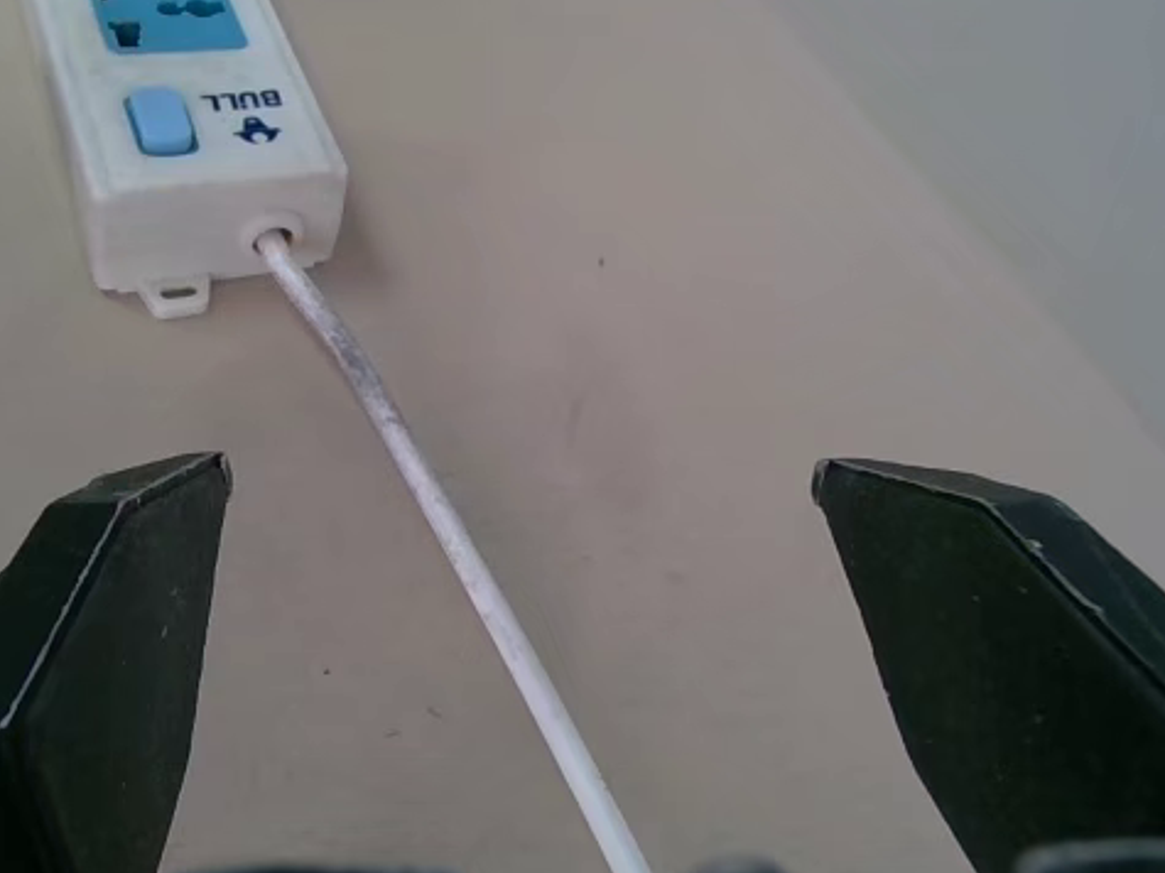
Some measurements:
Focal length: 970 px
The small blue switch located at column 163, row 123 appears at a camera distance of 20.8 cm.
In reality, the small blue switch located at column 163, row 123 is 1.3 cm wide.
